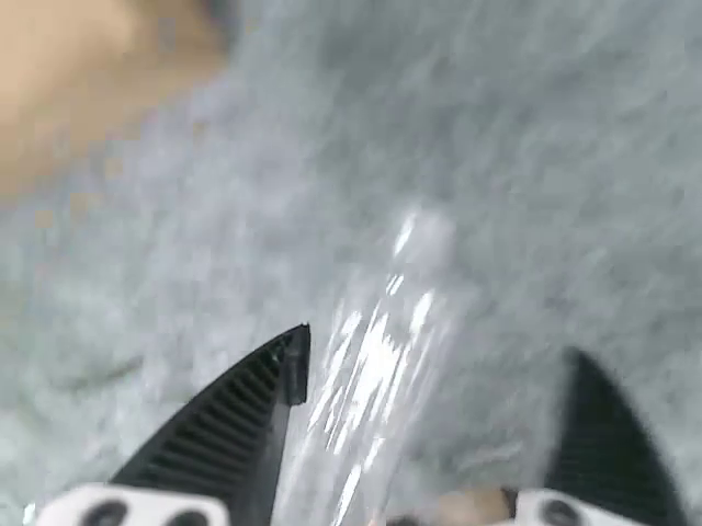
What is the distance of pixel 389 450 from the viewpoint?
0.20 m

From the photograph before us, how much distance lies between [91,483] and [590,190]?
23.1 cm

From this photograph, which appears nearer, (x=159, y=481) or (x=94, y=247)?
(x=159, y=481)

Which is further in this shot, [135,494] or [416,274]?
[416,274]

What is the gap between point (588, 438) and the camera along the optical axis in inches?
3.58

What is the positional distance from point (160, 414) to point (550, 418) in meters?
0.15

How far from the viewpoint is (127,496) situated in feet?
0.24

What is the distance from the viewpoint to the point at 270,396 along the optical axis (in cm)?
10.6

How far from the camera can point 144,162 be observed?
166mm

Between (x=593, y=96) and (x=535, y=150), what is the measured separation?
0.071ft

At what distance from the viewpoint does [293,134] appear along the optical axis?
6.22 inches

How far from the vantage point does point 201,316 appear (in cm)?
18.3

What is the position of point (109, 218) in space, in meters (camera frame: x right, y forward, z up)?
(-0.088, 0.174, 0.016)

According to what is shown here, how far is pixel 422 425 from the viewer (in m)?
0.19

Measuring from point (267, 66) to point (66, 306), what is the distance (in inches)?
4.63

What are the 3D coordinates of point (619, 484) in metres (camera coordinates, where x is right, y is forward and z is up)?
(0.041, 0.079, -0.035)

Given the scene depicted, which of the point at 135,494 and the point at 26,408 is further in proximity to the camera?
the point at 26,408
